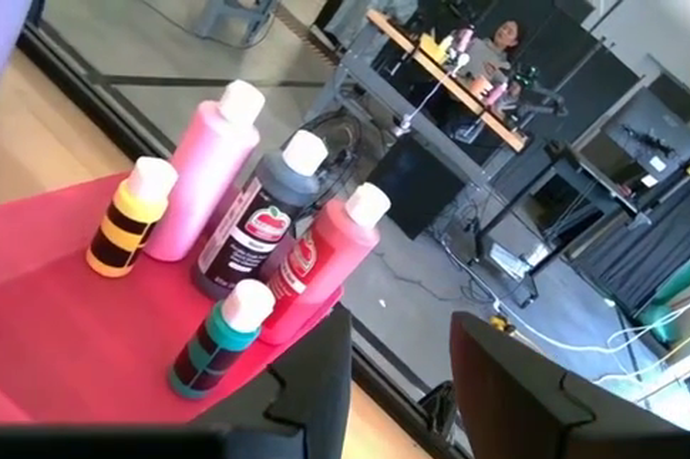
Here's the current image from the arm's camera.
fingertip distance (the tall pink bottle at <219, 141>)	10.6 inches
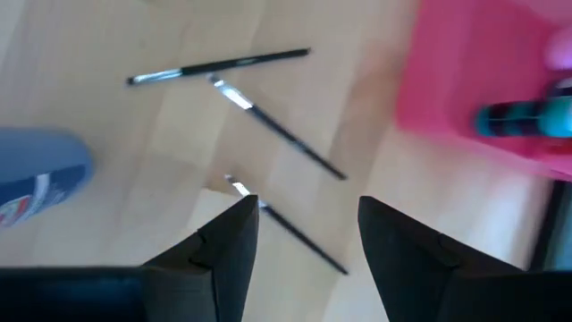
fingertip distance (the pink tray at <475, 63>)	11.6 inches
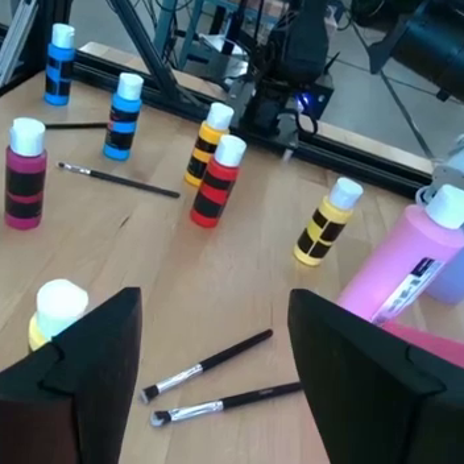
fingertip distance (the pink black-banded bottle at <25, 152>)	11.4 inches
